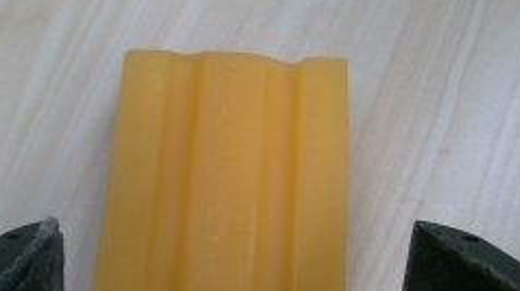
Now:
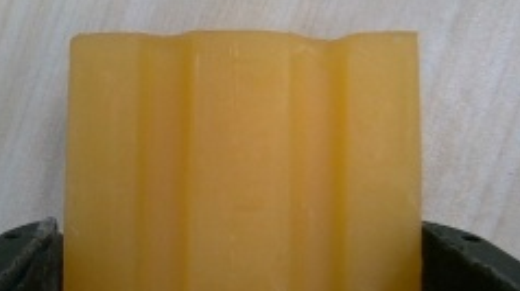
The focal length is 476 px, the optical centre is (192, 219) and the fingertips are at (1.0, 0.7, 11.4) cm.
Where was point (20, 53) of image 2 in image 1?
[85, 72]
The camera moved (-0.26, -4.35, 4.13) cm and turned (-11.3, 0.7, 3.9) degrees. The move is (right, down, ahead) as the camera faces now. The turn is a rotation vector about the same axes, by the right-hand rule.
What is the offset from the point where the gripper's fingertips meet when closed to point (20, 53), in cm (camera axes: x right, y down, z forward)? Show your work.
Match in image 1: (85, 72)
Lens distortion: small
Corrected for the turn = (85, 72) rotated by (11.3, -0.7, -3.9) degrees = (55, -31)
Shift in y = -31 - 53 = -84 px
Pixels from centre = -31 - 219 = -250 px
Depth = (focal length · move down - pixels from centre · move ahead) / shift = (476 · (-4.35) - (-250) · 4.13) / (-84) = (-2070.6 - (-1032.5)) / (-84) = -1038.1 / (-84) = 12.4 cm
Right of the camera = (x - centre x) · depth / focal length = (20 - 192) · 12.4 / 476 = -4.5 cm
Down from the camera = (y - centre y) · depth / focal length = (53 - 219) · 12.4 / 476 = -4.3 cm
From the fingertips = (right, down, depth) - fingertips = (-4.5, -4.3, 12.4) - (1.0, 0.7, 11.4) = (-5.5, -5.0, 1.0) cm
If I closed now, would that point be between the fingertips? no
